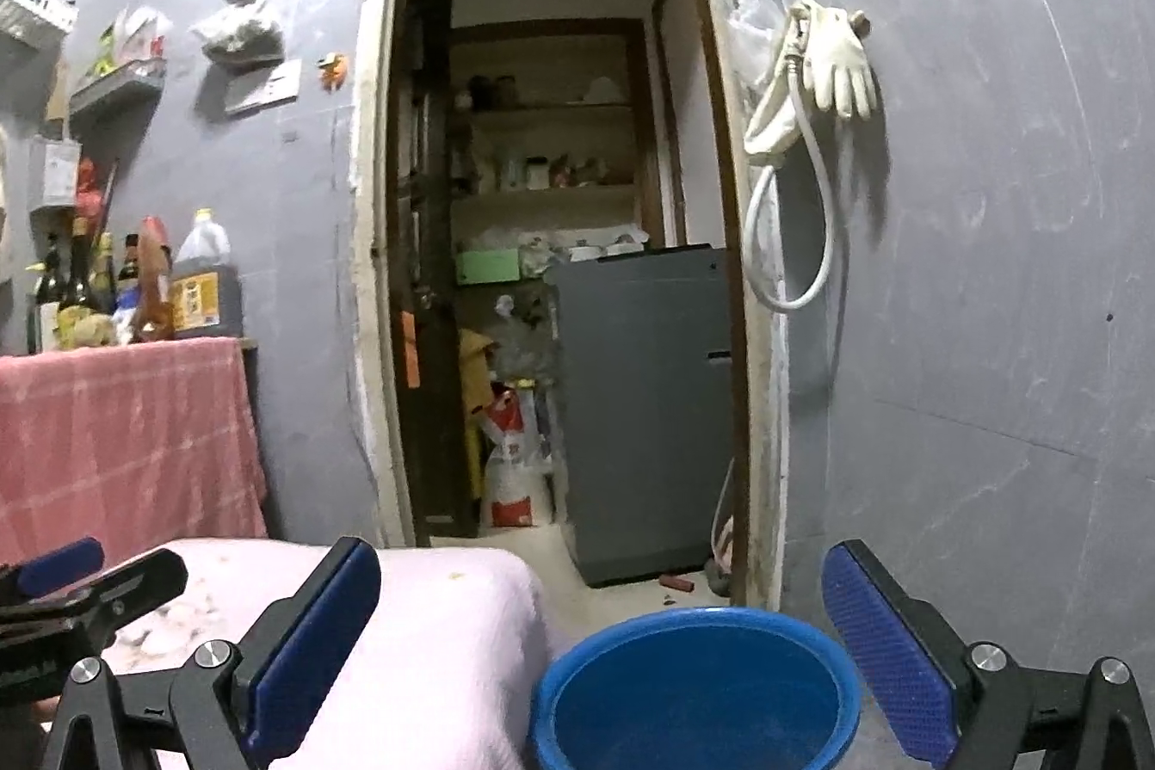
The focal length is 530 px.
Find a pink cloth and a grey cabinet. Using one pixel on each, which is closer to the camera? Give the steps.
Pink cloth: pixel (425, 720), depth ~ 24.9 cm
Grey cabinet: pixel (644, 407), depth ~ 130.4 cm
Depths: 24.9 < 130.4
Closer to the camera: pink cloth
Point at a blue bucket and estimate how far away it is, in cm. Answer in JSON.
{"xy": [694, 720], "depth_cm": 50.0}
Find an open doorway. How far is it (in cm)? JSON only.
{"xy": [554, 247], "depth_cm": 210.7}
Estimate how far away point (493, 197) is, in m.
2.069
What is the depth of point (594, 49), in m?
2.030
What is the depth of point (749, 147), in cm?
77.4
